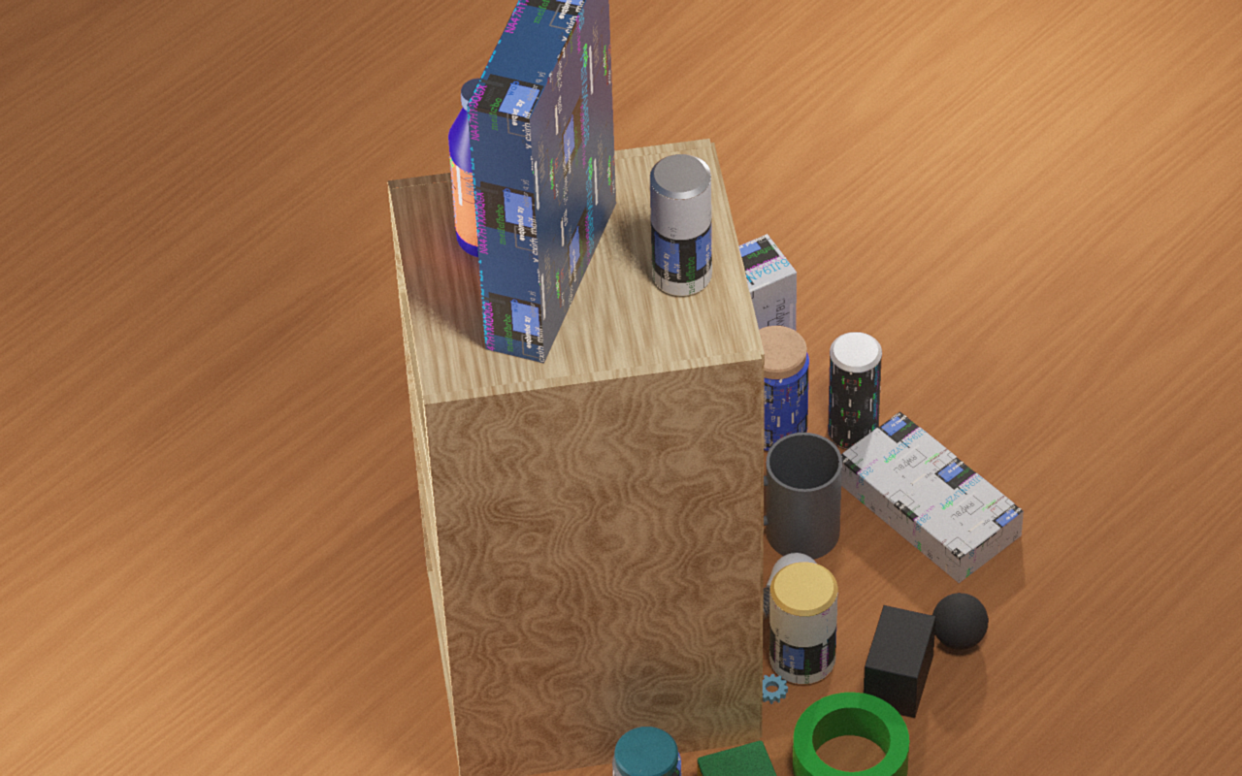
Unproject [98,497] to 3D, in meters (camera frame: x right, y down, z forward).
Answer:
(-0.542, 0.113, 4.122)

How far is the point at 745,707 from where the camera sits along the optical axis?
385.6cm

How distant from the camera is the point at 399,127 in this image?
4450 millimetres

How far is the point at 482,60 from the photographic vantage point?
4514 millimetres

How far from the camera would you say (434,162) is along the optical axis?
14.484 ft

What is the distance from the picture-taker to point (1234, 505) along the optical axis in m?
4.078

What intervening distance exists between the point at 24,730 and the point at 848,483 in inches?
34.40

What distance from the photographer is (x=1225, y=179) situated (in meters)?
4.369

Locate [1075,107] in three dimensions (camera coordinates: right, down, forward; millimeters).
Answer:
(509, -314, 4445)

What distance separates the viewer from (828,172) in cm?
439.1

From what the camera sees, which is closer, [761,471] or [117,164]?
[761,471]

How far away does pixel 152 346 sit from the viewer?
4.252 meters

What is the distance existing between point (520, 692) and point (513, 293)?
0.530 m

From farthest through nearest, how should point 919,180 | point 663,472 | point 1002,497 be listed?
point 919,180
point 1002,497
point 663,472

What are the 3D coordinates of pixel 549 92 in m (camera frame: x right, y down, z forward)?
(-0.059, -0.243, 3.264)

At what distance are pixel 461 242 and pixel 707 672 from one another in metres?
0.528

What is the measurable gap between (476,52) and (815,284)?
0.519m

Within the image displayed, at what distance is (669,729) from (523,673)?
187 mm

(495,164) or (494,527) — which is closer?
(495,164)

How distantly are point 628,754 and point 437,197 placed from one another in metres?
0.580

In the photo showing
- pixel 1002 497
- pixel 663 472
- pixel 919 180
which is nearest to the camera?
pixel 663 472

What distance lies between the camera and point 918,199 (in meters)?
4.362

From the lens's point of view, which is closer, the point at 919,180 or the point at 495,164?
the point at 495,164
